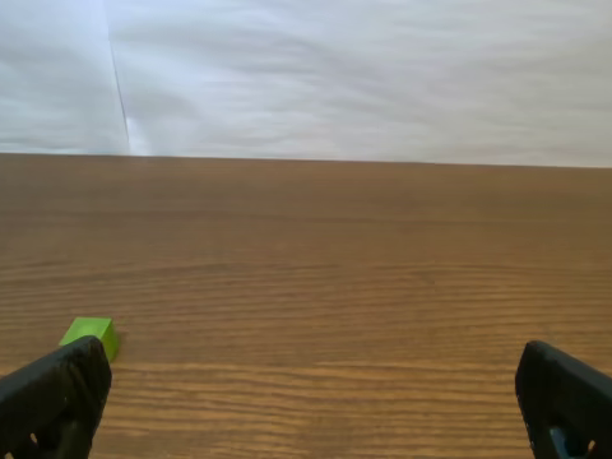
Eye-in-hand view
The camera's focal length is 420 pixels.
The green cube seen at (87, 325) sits 0.265 m from the gripper's fingertips.
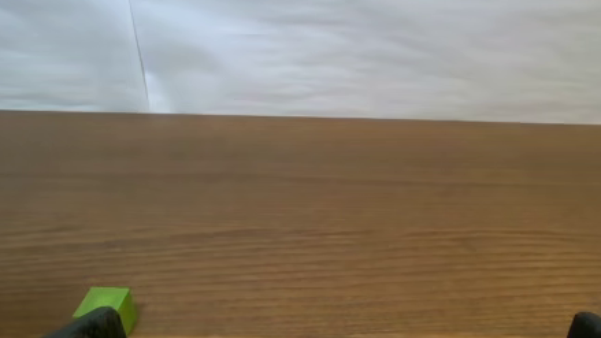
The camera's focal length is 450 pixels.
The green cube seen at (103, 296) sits 0.265 m from the gripper's fingertips.
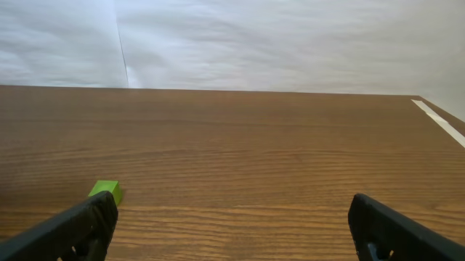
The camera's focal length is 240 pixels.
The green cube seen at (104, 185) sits 0.265 m from the gripper's fingertips.
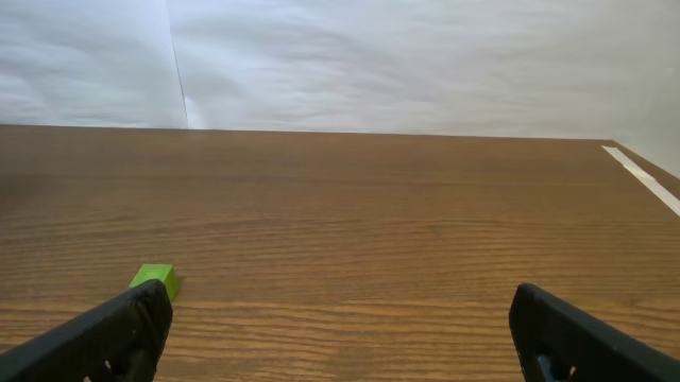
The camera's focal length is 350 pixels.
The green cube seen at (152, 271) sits 0.265 m from the gripper's fingertips.
